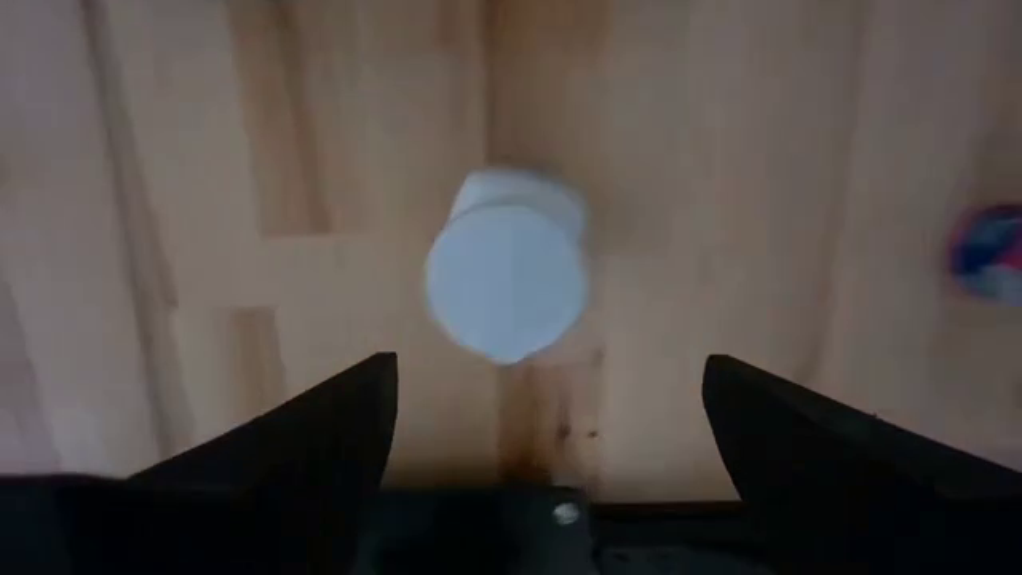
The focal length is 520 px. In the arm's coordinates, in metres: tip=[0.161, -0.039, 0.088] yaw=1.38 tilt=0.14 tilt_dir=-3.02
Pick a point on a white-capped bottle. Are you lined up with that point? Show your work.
White-capped bottle: at (508, 283)
Going straight down, the gripper lands at: (558, 348)
Offset right in the image ≈ -0.012 m
Offset up in the image ≈ 0.016 m
Image right, in the arm's axes = (cos(yaw), sin(yaw)) = (cos(1.38), sin(1.38)) = (0.190, 0.982)
Image up, in the arm's axes = (-sin(yaw), cos(yaw)) = (-0.982, 0.190)
Move = offset right · image right + offset up · image up = -0.012 · (0.190, 0.982) + 0.016 · (-0.982, 0.190) = (-0.018, -0.009) m
Goal = tip + move = (0.161, -0.039) + (-0.018, -0.009) = (0.143, -0.048) m
Length of the move = √((-0.018)² + (-0.009)²) = 0.02012 m
Lined up (within 0.02 m)? 0.02012 ≥ 0.02, so no
